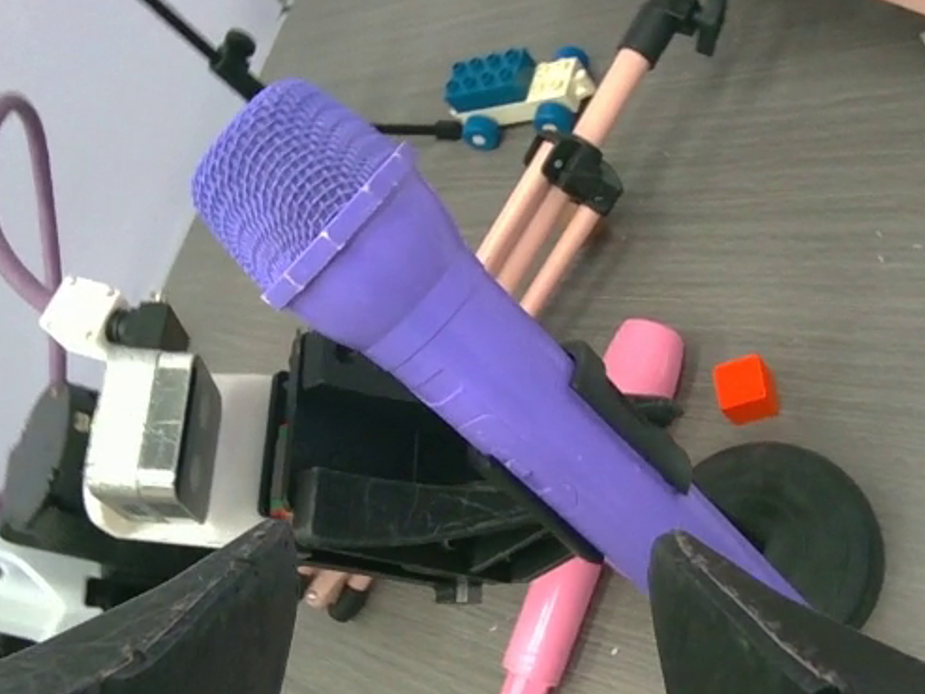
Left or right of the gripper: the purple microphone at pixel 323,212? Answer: left
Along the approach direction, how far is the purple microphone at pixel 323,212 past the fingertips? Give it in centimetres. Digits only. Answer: 6.4
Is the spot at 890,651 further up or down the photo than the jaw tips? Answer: down
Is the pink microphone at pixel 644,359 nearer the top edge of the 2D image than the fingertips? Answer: yep
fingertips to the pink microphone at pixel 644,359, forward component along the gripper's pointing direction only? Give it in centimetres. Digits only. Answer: 22.7
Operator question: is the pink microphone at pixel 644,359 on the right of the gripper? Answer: yep
